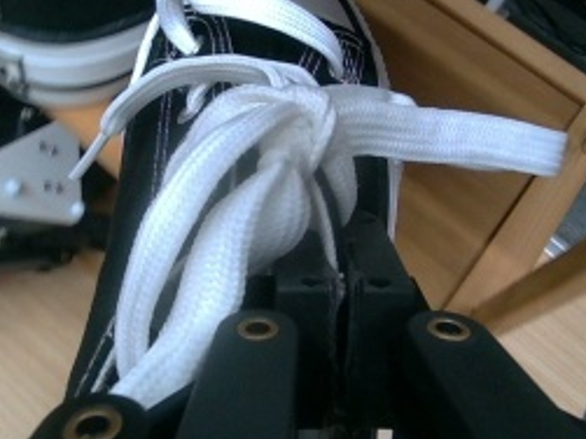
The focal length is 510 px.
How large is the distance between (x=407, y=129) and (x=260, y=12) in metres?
0.073

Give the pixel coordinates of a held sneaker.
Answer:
(246, 180)

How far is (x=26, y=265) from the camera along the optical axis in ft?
0.930

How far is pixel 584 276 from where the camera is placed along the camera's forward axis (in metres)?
0.132

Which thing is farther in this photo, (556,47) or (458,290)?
(556,47)

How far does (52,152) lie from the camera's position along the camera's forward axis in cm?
24.9

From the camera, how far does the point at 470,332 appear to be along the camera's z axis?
72 millimetres

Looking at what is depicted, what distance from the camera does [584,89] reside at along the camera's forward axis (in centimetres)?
28.2

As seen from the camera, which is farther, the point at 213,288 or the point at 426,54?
the point at 426,54

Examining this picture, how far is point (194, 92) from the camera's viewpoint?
0.140 metres

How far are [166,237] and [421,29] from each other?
0.790ft

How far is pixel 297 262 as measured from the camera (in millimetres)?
89

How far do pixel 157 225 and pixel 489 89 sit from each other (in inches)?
9.11

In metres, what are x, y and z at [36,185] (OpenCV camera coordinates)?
(-0.121, -0.016, 0.233)

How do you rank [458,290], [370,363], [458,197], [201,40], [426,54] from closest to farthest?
[370,363] → [201,40] → [458,290] → [458,197] → [426,54]

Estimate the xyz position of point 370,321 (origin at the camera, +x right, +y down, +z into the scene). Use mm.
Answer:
(12, 16, 80)

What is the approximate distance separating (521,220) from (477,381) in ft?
0.597

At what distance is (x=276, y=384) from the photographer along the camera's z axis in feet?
0.201
